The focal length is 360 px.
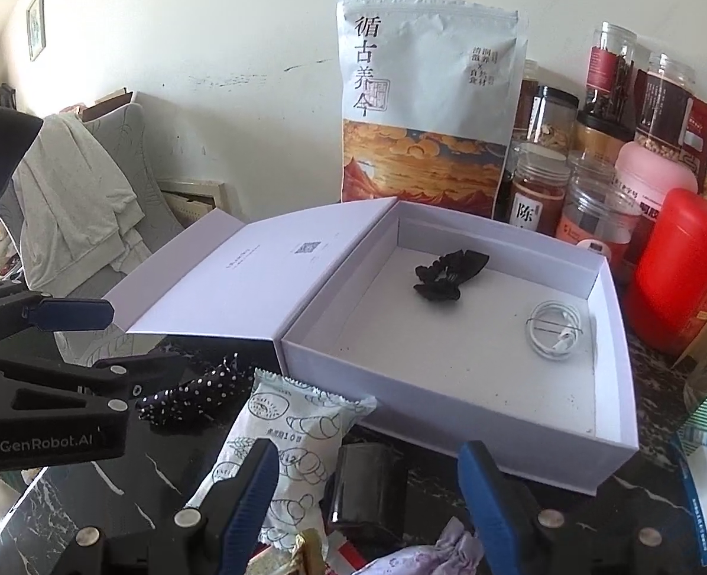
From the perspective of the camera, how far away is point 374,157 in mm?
377

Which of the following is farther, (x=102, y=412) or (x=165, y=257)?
(x=165, y=257)

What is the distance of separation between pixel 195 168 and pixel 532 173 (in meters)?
0.845

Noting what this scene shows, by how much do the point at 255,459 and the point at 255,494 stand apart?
1.3cm

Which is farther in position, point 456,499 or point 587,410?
point 587,410

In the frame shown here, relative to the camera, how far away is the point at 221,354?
0.284 meters

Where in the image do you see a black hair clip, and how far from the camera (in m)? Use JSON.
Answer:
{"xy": [448, 274], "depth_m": 0.343}

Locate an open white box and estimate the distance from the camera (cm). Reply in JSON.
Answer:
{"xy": [429, 413], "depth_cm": 19.5}

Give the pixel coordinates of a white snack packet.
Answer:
[286, 449]

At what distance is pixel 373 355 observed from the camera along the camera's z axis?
0.911ft

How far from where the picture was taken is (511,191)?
0.362 meters

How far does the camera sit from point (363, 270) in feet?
1.063

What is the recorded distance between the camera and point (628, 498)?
6.57 inches

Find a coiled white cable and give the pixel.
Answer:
(553, 330)

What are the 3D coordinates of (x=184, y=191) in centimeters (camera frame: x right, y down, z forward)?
(-48.0, -28.9, 94.0)

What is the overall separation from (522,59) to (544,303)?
0.236 metres

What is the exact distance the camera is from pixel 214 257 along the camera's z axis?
405 mm

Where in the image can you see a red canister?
[689,272]

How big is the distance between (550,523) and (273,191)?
2.669ft

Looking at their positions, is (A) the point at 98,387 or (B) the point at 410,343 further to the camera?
(B) the point at 410,343

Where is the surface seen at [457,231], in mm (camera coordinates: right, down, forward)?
(107, -60, 364)

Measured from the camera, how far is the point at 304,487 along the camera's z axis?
0.538ft

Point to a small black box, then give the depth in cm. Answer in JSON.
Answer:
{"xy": [365, 491], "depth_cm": 15.4}
